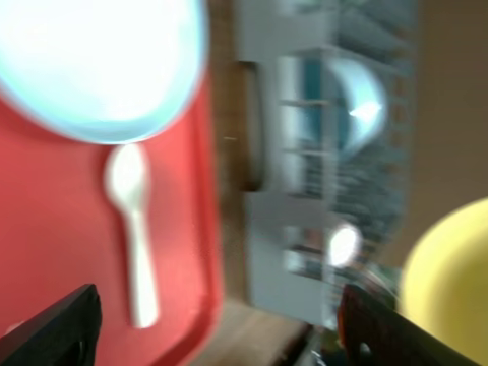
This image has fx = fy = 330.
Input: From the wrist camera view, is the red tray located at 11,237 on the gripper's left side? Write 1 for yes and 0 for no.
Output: 1
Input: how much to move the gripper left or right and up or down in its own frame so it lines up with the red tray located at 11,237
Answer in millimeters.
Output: 128 to the left, 44 down
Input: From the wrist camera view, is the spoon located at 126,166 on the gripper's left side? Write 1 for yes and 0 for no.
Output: 1
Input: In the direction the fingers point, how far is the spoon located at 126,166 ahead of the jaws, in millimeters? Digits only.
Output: 158
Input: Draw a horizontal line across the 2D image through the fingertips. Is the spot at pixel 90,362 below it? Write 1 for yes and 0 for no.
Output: 1
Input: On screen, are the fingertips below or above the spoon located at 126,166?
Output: below
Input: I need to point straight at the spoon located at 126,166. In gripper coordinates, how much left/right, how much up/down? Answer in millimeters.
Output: 72 to the left, 25 down
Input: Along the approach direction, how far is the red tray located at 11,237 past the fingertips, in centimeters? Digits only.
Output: 9.3
